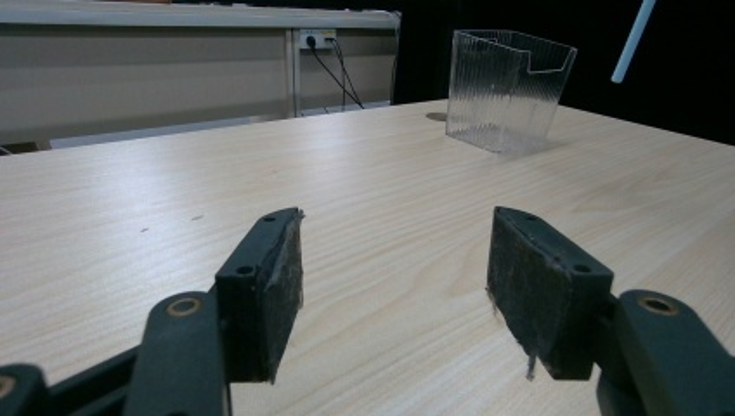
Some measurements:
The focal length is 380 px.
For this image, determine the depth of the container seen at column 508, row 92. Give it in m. Approximately 0.369 metres
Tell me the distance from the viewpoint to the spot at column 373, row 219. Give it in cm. Approximately 27.0 centimetres
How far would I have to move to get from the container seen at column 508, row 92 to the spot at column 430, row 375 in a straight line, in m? Approximately 0.302 metres
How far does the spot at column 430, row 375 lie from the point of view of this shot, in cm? Approximately 15.8 centimetres
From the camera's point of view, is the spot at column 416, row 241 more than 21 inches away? No
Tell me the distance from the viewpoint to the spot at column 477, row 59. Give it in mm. Approximately 384 millimetres
